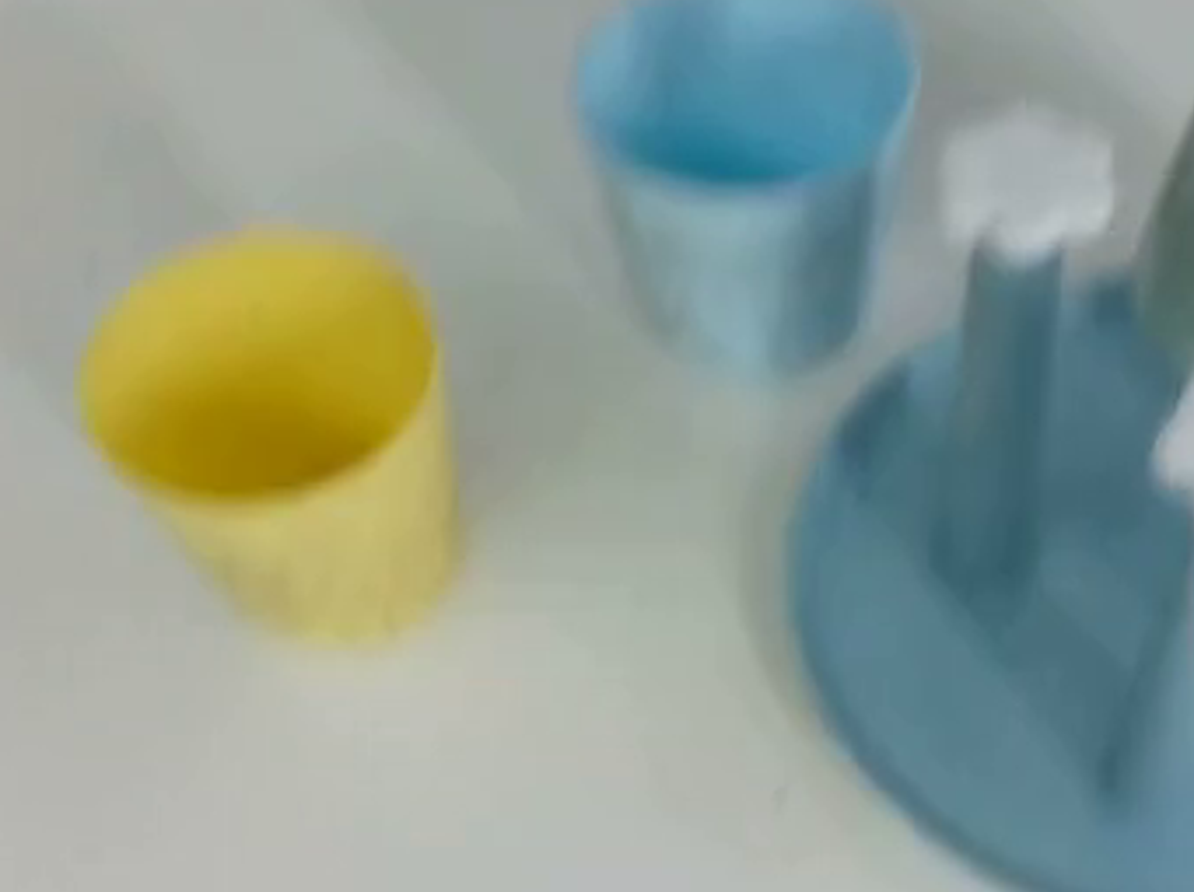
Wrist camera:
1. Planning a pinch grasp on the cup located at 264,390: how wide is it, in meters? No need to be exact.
It's about 0.10 meters across.
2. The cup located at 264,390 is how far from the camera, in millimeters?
504 millimeters from the camera.
